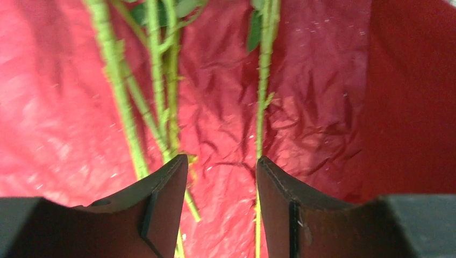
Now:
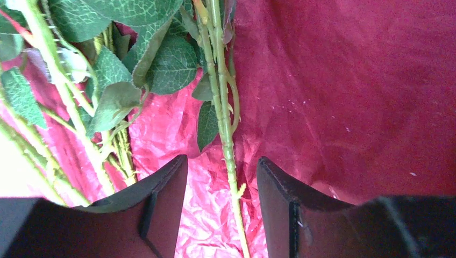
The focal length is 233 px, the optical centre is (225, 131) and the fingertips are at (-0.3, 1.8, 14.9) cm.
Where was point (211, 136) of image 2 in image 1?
[251, 45]
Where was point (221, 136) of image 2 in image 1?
[261, 45]
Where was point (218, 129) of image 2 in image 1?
[260, 38]
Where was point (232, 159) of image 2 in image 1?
[267, 67]
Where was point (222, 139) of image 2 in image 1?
[262, 47]
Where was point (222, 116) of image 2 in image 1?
[268, 24]
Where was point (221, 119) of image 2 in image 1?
[267, 27]
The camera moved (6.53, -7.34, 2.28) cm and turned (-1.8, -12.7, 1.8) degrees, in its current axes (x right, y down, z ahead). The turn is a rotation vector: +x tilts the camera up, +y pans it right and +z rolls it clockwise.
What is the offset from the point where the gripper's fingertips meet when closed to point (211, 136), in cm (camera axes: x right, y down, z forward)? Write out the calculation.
Same point in image 1: (251, 45)
Lens distortion: small
Corrected for the turn = (251, 45) rotated by (1.8, 12.7, -1.8) degrees = (303, 30)
Parallax in y = 30 - 136 = -106 px
Pixels from centre = 30 - 131 = -101 px
Depth = (focal length * move down - pixels from centre * move ahead) / parallax = (233 * (-7.34) - (-101) * 2.28) / (-106) = (-1710.22 - (-230.28)) / (-106) = -1479.94 / (-106) = 14.0 cm
Right of the camera = (x - centre x) * depth / focal length = (211 - 225) * 14.0 / 233 = -0.8 cm
Down from the camera = (y - centre y) * depth / focal length = (136 - 131) * 14.0 / 233 = 0.3 cm
From the fingertips = (right, down, depth) - fingertips = (-0.8, 0.3, 14.0) - (-0.3, 1.8, 14.9) = (-0.5, -1.5, -0.9) cm
Between the fingers? maybe
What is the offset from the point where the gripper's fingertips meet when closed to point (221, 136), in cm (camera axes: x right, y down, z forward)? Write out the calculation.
Same point in image 1: (261, 45)
Lens distortion: small
Corrected for the turn = (261, 45) rotated by (1.8, 12.7, -1.8) degrees = (314, 29)
Parallax in y = 29 - 136 = -107 px
Pixels from centre = 29 - 131 = -102 px
Depth = (focal length * move down - pixels from centre * move ahead) / parallax = (233 * (-7.34) - (-102) * 2.28) / (-107) = (-1710.22 - (-232.56)) / (-107) = -1477.66 / (-107) = 13.8 cm
Right of the camera = (x - centre x) * depth / focal length = (221 - 225) * 13.8 / 233 = -0.2 cm
Down from the camera = (y - centre y) * depth / focal length = (136 - 131) * 13.8 / 233 = 0.3 cm
From the fingertips = (right, down, depth) - fingertips = (-0.2, 0.3, 13.8) - (-0.3, 1.8, 14.9) = (0.1, -1.5, -1.1) cm
Between the fingers? no
